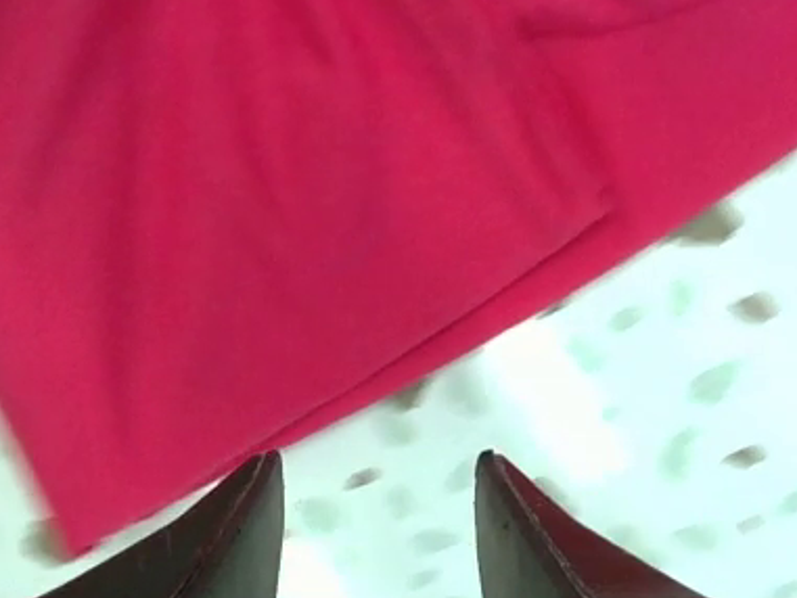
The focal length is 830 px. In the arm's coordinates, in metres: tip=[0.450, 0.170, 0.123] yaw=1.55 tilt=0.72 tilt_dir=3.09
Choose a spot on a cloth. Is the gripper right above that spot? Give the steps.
Cloth: pixel (226, 141)
Where the gripper would land: (369, 381)
Offset right in the image ≈ -0.040 m
Offset up in the image ≈ 0.070 m
Image right, in the arm's axes = (cos(yaw), sin(yaw)) = (cos(1.55), sin(1.55)) = (0.021, 1.000)
Image up, in the arm's axes = (-sin(yaw), cos(yaw)) = (-1.000, 0.021)
Move = offset right · image right + offset up · image up = -0.040 · (0.021, 1.000) + 0.070 · (-1.000, 0.021) = (-0.071, -0.039) m
Target = tip + move = (0.450, 0.170) + (-0.071, -0.039) = (0.379, 0.131) m
Distance to move = √((-0.071)² + (-0.039)²) = 0.081 m
Lined up (within 0.02 m)? 0.081 ≥ 0.02, so no
